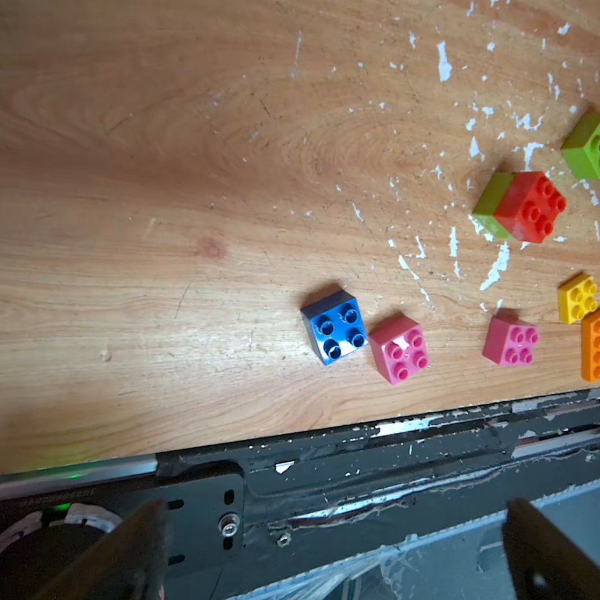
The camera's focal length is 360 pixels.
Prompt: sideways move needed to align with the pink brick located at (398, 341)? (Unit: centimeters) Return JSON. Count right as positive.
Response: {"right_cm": 4.4}

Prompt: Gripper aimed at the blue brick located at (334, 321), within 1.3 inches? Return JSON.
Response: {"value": true}

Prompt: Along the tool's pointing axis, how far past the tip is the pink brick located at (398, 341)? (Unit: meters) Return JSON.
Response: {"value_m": 0.144}

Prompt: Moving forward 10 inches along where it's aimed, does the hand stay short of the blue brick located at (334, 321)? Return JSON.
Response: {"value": false}

